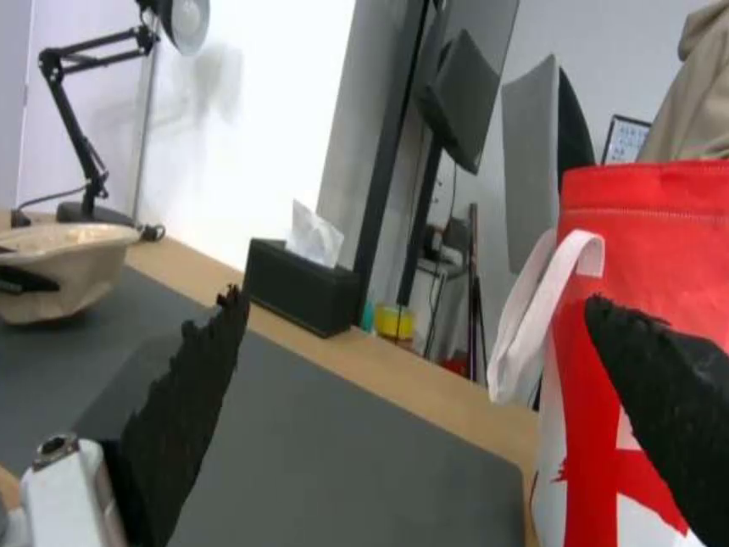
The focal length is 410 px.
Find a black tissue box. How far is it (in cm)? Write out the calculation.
Location: (307, 293)
Opposite edges: (247, 265), (355, 312)
Apparent size = √((355 - 247)² + (312 - 265)²) = 118 px
Actual size ≈ 23.5 cm
Distance = focal length × actual size / apparent size = 410 × 23.5 / 118 = 81.7 cm
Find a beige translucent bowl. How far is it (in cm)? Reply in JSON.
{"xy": [80, 257], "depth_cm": 48.9}
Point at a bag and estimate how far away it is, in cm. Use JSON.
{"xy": [686, 240], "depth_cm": 24.3}
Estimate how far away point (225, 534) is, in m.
0.330
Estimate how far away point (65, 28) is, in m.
1.126
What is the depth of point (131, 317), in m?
0.572
